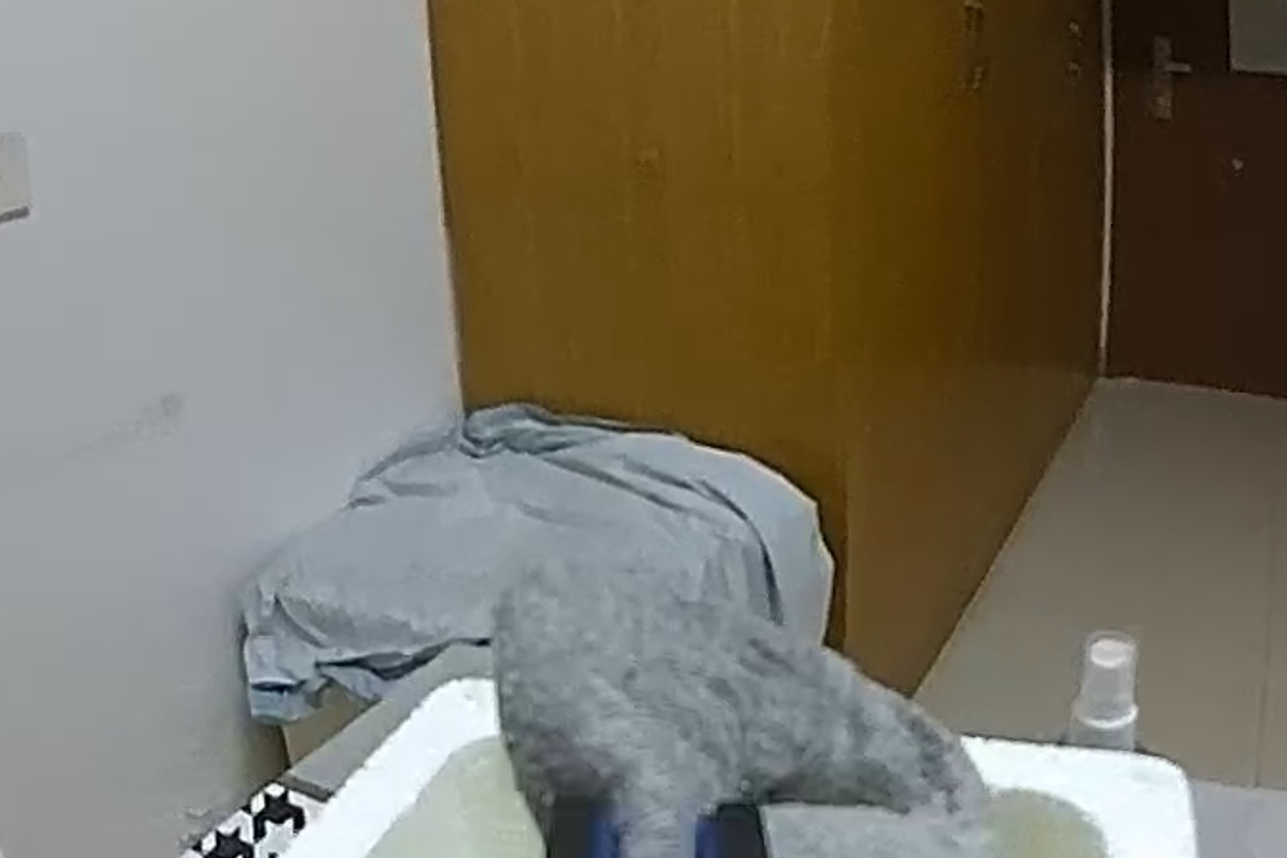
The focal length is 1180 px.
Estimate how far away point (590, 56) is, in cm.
141.7
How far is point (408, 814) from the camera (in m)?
0.243
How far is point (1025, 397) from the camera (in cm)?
253.7
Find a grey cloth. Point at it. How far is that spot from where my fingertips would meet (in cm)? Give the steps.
Where the fingertips would meet: pixel (661, 855), depth ≈ 12.9 cm
Grey cloth: pixel (483, 502), depth ≈ 146.7 cm
Ahead = object depth - fingertip depth = 146.7 - 12.9 = 133.8 cm
Right of the fingertips ≈ -21.2 cm
Down from the fingertips ≈ -7.3 cm
Straight-line distance = √(ahead² + right² + down²) = √(133.8² + (-21.2)² + (-7.3)²) = 135.7 cm
